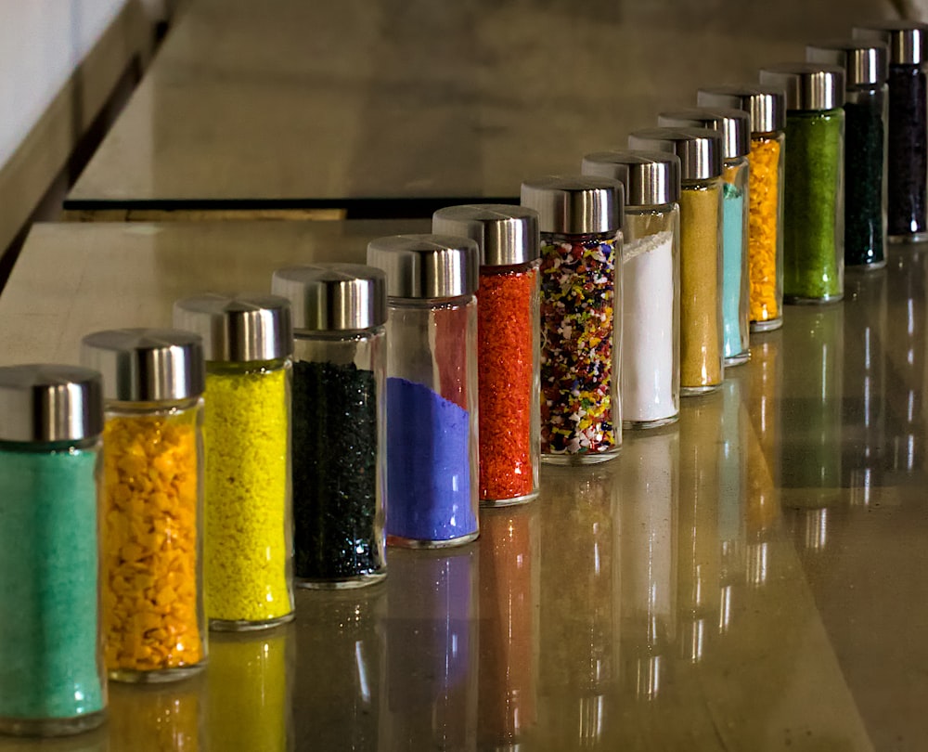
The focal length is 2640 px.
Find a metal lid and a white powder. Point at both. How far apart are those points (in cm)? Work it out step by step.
Metal lid: pixel (146, 363), depth ≈ 85.2 cm
White powder: pixel (649, 329), depth ≈ 112.2 cm
Difference in the image plane ≈ 18.2 cm
Depth difference = 112.2 - 85.2 = 27.0 cm
Total distance = sqrt(difference in the image plane^2 + depth difference^2) = sqrt(18.2^2 + 27.0^2) = 32.6 cm
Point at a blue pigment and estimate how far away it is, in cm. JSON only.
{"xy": [731, 268], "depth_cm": 122.9}
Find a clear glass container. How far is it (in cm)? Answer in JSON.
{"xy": [150, 501], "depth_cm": 85.9}
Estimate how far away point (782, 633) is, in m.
0.930
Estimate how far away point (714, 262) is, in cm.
117.9
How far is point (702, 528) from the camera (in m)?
1.031
